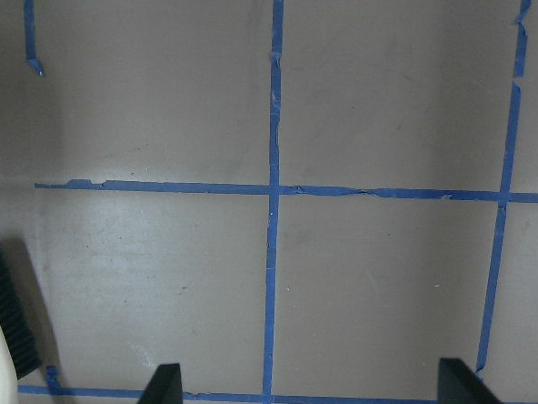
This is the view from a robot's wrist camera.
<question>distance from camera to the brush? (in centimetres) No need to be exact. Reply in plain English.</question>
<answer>From the viewpoint of this photo, the brush is 45 centimeters away.</answer>
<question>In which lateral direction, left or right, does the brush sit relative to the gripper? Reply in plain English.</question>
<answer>Relative to the end effector, the brush falls on the left.</answer>
